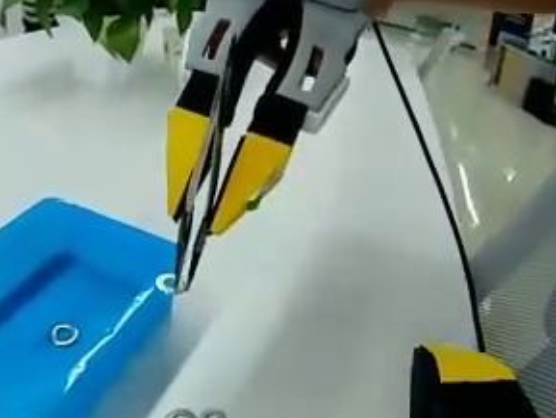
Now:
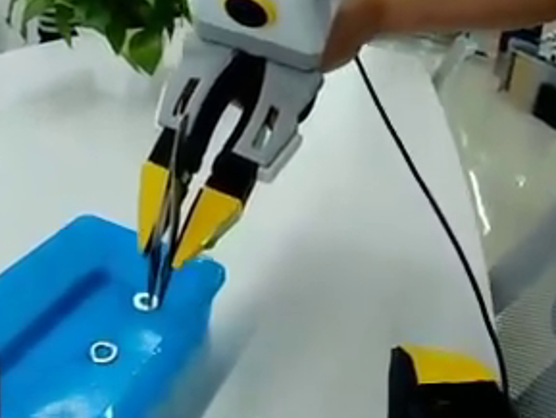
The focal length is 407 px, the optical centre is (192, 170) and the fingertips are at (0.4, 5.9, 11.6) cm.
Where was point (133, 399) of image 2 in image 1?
[91, 383]
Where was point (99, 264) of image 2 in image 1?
[64, 248]
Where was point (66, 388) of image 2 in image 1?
[26, 370]
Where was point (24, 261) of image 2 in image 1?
out of view
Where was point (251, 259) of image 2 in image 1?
[221, 246]
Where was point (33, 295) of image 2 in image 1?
out of view
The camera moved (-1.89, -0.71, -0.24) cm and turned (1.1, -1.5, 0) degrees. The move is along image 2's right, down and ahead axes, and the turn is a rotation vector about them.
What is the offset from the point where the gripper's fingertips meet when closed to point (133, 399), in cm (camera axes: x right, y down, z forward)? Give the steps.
In image 1: (91, 383)
Lens distortion: too large to triangulate
Depth ~ 18.2 cm
Right of the camera ~ -3.0 cm
Down from the camera ~ 11.7 cm
From the fingertips = (right, down, depth) - fingertips = (-3.0, 11.7, 18.2) - (0.4, 5.9, 11.6) = (-3.4, 5.8, 6.6) cm
Between the fingers? no
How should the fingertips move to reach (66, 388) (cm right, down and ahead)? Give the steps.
In image 1: (26, 370)
Lens distortion: too large to triangulate
Depth ~ 21.9 cm
Right of the camera ~ -7.8 cm
Down from the camera ~ 13.6 cm
From the fingertips = (right, down, depth) - fingertips = (-7.8, 13.6, 21.9) - (0.4, 5.9, 11.6) = (-8.2, 7.7, 10.3) cm
Between the fingers? no
